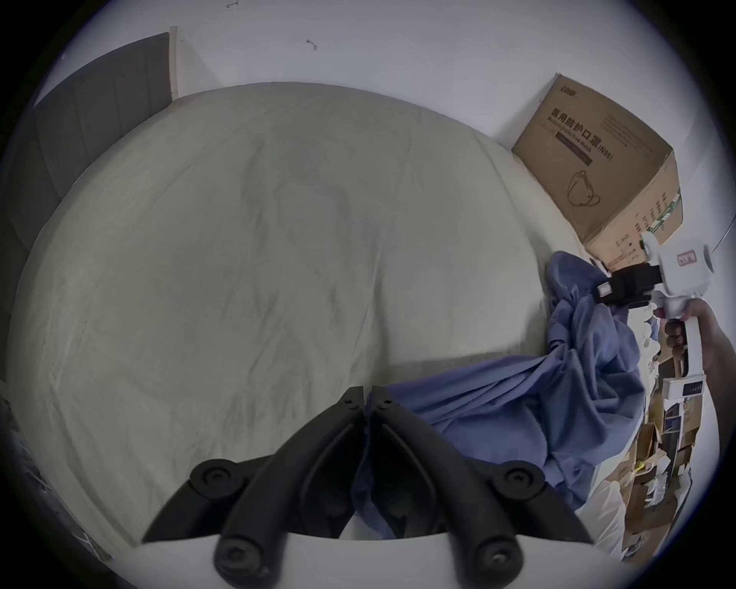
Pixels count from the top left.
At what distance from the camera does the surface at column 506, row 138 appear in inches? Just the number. 26.7
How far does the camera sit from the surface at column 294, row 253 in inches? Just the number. 6.4
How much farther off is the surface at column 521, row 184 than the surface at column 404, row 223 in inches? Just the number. 9.0
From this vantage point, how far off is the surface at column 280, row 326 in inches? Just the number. 5.3
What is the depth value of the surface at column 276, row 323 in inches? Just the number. 5.3
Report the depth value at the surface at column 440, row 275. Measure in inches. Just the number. 7.4
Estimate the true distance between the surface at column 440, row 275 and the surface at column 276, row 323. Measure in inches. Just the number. 5.6
